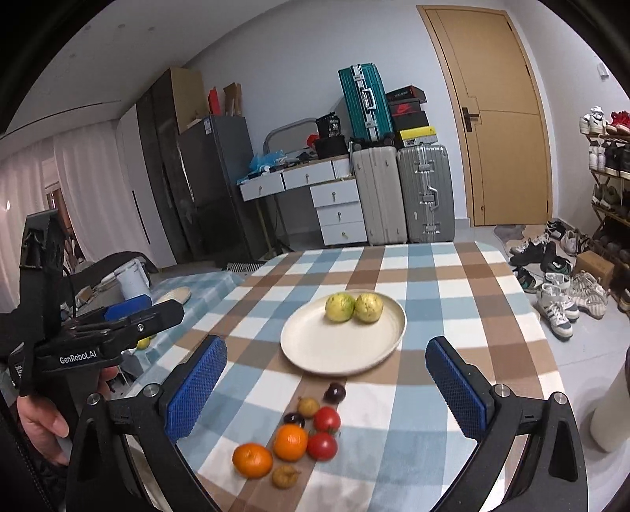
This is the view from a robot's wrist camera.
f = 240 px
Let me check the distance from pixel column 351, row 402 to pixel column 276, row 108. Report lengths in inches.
113.5
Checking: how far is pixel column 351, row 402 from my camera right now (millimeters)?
275
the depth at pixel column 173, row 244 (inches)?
121.6
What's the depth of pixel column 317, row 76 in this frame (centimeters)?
194.0
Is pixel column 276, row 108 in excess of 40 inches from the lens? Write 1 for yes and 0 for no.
1
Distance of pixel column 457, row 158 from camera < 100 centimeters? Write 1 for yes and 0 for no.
0
